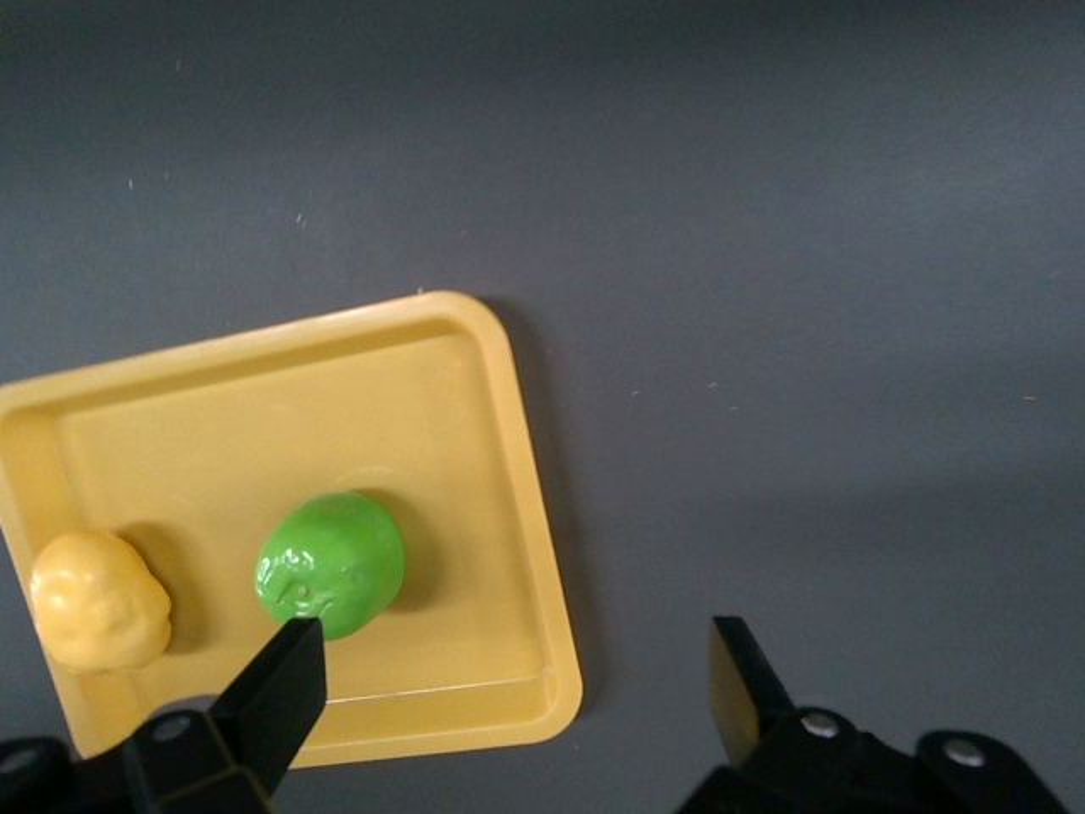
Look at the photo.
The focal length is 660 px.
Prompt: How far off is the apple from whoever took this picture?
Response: roughly 33.5 cm

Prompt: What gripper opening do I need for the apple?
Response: roughly 8.0 cm

